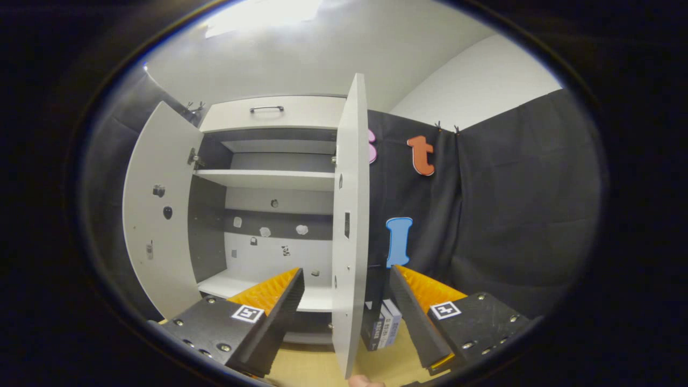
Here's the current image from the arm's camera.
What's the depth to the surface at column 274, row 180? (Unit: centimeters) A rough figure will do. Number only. 52
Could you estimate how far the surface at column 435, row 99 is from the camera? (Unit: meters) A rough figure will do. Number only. 1.13
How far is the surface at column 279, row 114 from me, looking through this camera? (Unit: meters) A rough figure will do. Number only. 0.46
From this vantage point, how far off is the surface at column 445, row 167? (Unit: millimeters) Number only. 877
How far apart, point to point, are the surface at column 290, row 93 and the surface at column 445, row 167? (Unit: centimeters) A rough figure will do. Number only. 91
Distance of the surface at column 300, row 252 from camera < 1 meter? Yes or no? yes
